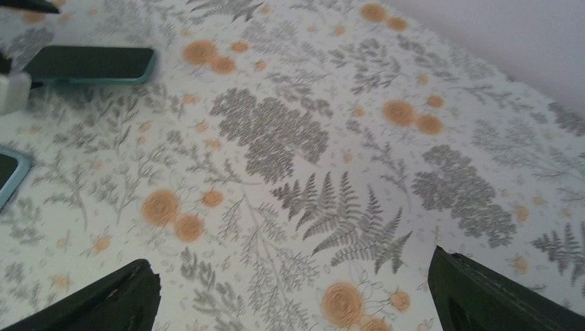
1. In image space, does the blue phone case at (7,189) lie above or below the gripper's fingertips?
Above
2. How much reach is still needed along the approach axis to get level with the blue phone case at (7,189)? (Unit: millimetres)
193 millimetres
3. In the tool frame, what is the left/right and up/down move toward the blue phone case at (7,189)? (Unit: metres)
Left 0.314 metres, down 0.084 metres
